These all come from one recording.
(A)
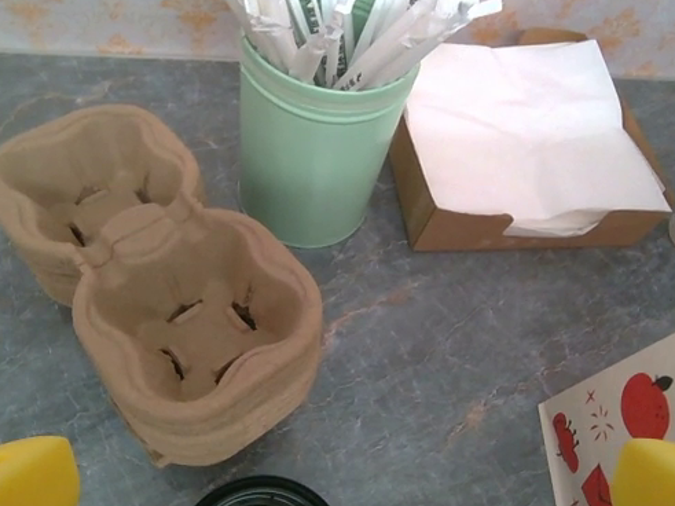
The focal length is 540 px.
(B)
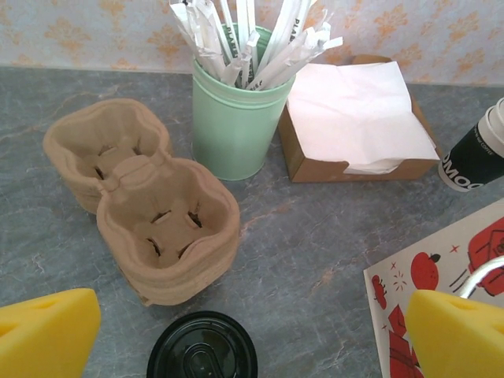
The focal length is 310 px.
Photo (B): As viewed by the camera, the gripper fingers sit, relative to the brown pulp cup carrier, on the right.
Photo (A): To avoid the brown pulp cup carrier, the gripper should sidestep right.
